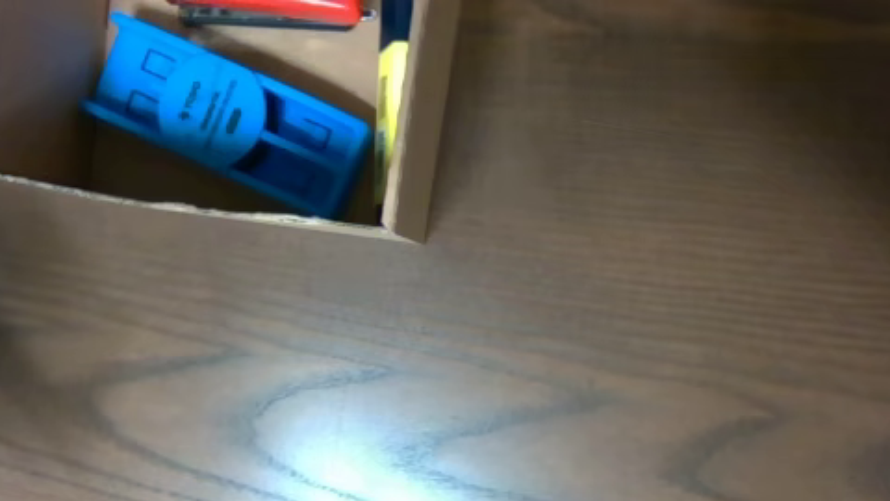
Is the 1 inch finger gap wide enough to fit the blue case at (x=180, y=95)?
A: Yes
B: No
B
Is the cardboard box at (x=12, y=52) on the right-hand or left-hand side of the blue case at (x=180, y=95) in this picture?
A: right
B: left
B
